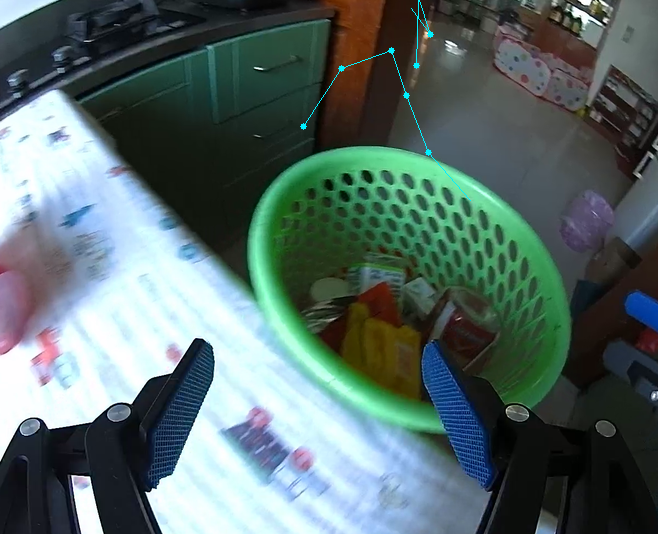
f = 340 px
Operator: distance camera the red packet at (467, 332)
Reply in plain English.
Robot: The red packet at (467, 332) sits about 11.6 inches away.
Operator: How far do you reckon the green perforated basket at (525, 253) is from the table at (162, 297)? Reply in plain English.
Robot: Roughly 12.6 inches in a straight line.
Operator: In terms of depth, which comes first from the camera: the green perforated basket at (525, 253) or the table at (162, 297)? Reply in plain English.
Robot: The table sits closer.
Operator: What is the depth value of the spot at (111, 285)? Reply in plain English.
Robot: The depth is 7.4 inches.
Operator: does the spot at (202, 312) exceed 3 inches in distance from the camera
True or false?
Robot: true
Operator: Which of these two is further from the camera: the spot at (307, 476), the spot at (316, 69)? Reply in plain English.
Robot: That would be the spot at (316, 69).
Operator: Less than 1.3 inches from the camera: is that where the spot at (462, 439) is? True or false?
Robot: false
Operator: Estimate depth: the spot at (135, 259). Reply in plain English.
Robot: Somewhere near 7.9 inches.
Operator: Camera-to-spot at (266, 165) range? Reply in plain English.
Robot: Around 39.8 inches.
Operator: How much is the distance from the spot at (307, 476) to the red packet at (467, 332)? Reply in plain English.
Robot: About 8.2 inches.
